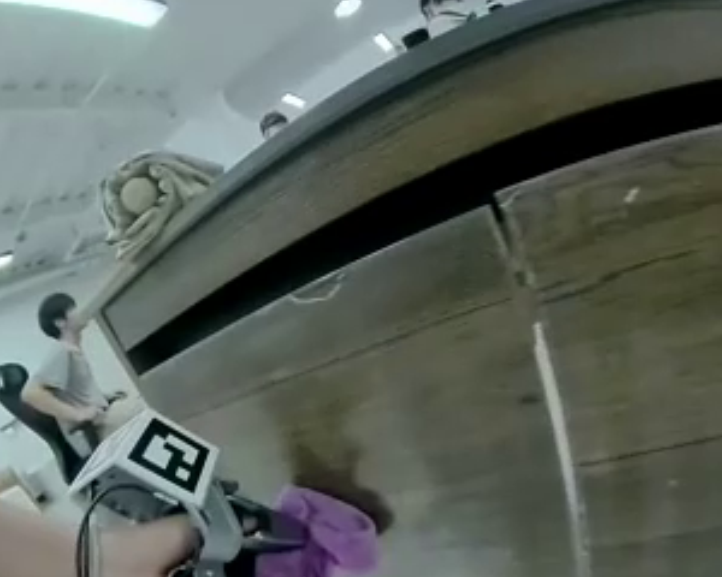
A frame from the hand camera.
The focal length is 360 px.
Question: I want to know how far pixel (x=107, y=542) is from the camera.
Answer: ~15.6 centimetres

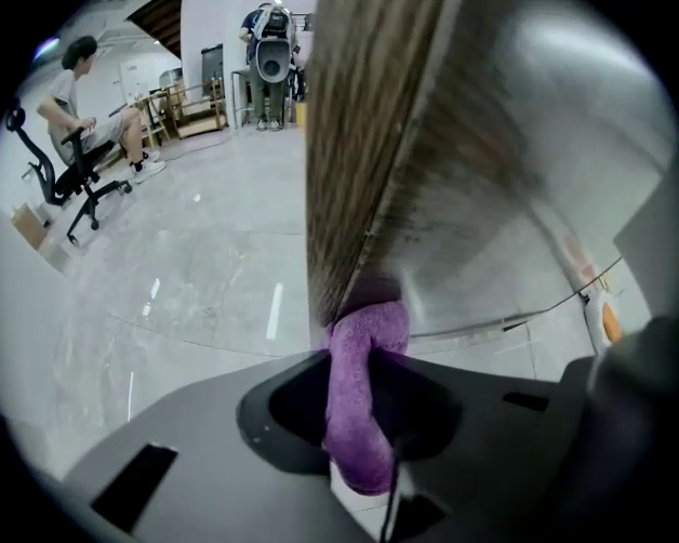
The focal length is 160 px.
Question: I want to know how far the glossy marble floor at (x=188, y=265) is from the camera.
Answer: ~41.8 centimetres

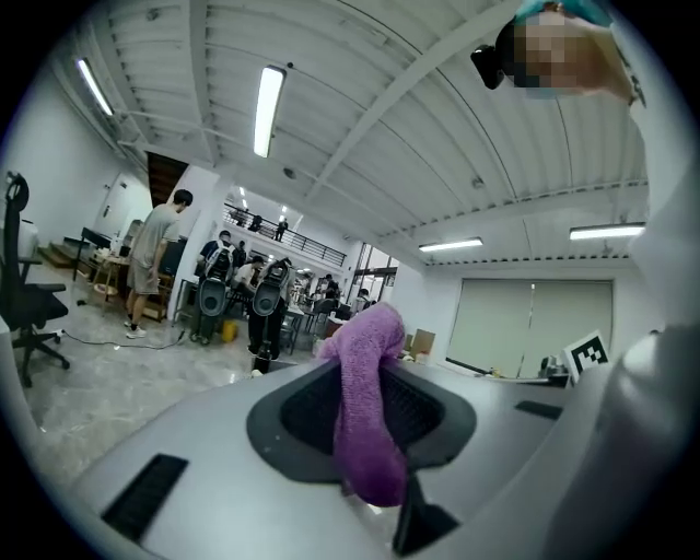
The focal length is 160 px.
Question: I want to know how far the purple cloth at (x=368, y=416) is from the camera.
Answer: ~8.0 centimetres

